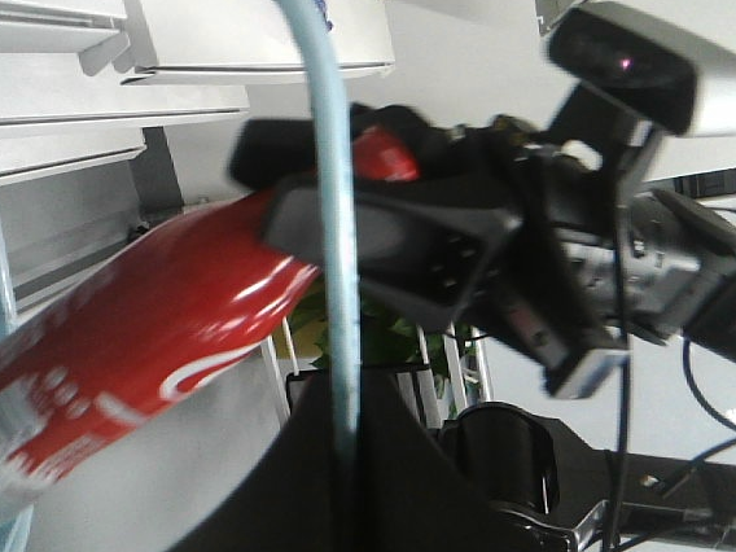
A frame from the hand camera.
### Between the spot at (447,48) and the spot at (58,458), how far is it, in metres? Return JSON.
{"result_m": 1.307}

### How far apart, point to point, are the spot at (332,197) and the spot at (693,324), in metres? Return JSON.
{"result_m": 0.285}

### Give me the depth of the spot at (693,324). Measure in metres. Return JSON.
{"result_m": 0.324}

